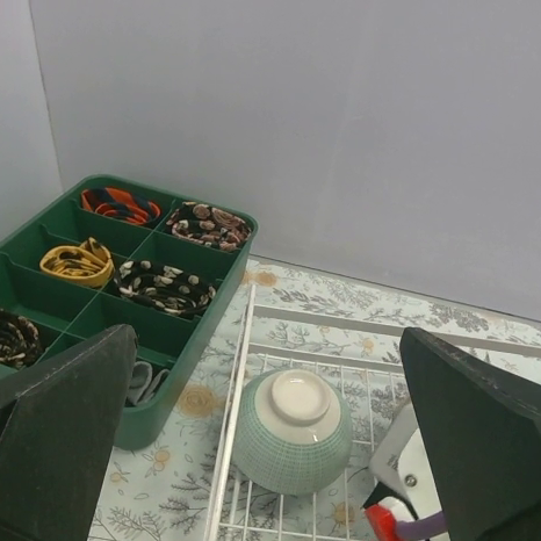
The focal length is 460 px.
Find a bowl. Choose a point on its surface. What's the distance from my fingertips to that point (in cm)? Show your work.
Where the fingertips would meet: at (267, 337), depth ≈ 14.9 cm
Bowl: at (295, 426), depth ≈ 34.9 cm
Ahead = object depth - fingertip depth = 34.9 - 14.9 = 20.0 cm
Right of the fingertips ≈ 2.0 cm
Down from the fingertips ≈ 9.2 cm
Distance = √(ahead² + right² + down²) = √(20.0² + 2.0² + 9.2²) = 22.1 cm
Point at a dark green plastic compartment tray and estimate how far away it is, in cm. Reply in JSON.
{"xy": [80, 314], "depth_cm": 43.3}
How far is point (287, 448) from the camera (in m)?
0.34
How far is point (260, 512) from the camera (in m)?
0.39
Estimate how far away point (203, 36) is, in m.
0.50
